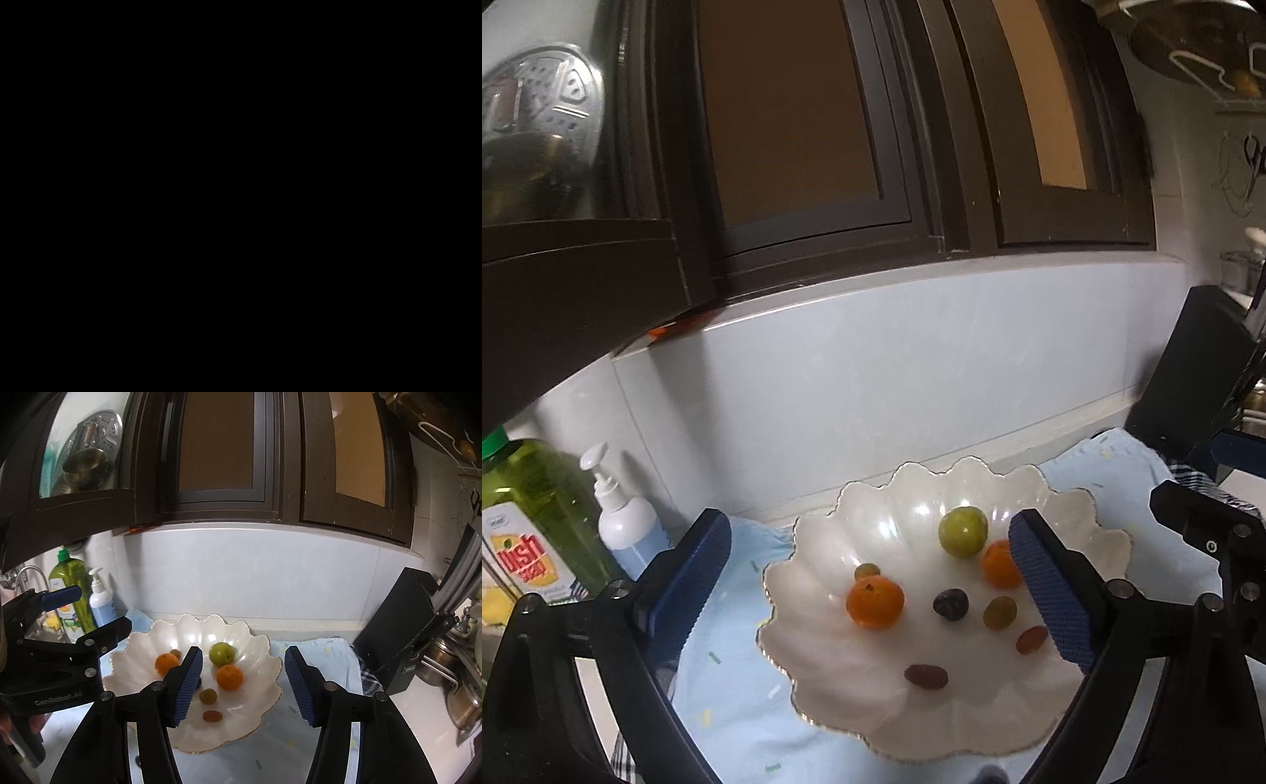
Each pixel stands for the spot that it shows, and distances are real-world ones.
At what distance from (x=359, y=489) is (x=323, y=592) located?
277 millimetres

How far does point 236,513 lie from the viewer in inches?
16.76

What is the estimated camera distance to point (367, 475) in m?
0.306

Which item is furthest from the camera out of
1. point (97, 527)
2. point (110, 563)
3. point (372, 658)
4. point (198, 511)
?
point (198, 511)

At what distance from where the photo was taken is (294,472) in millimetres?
319

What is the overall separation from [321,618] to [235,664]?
22.0 cm

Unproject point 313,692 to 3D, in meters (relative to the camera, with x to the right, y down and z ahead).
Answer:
(0.030, 0.040, 0.069)

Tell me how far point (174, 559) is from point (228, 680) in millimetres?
250

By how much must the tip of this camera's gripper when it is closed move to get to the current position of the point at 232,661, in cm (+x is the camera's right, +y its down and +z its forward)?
(-2.2, 7.9, 20.4)

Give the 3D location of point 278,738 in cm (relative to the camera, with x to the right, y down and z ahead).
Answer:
(5.1, 20.3, 21.0)

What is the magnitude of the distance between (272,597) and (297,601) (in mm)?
54

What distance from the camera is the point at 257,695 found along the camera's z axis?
0.846 feet

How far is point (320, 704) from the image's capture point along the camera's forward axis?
0.062 metres

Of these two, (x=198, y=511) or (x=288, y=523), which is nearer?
(x=288, y=523)

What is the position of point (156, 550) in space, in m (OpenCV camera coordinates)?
(-0.179, -0.101, 0.341)

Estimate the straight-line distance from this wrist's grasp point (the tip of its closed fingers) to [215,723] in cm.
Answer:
18.0

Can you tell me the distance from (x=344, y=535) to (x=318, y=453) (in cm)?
19.8

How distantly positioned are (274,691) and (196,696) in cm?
13.5

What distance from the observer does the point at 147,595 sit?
0.388 meters

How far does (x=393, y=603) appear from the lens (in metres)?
0.256

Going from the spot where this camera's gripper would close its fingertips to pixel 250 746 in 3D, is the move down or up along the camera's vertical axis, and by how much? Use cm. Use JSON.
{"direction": "down", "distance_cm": 17.0}

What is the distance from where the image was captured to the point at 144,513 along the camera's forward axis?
1.029ft

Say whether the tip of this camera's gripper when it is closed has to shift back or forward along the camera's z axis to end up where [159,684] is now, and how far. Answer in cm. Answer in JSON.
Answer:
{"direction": "back", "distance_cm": 5.7}

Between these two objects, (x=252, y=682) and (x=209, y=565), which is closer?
(x=252, y=682)

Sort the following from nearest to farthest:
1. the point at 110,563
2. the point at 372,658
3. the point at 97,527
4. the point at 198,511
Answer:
the point at 97,527
the point at 372,658
the point at 110,563
the point at 198,511

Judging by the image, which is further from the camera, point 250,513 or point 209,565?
point 250,513

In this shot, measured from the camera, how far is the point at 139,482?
0.269m
